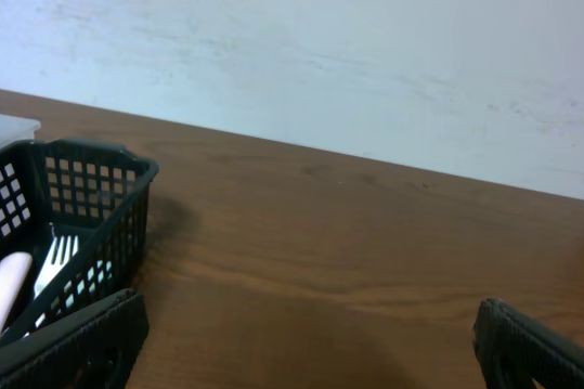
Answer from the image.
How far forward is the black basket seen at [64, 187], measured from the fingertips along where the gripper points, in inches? ~8.9 inches
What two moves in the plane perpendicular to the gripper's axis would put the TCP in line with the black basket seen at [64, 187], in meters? 0.230 meters to the left and 0.060 meters down
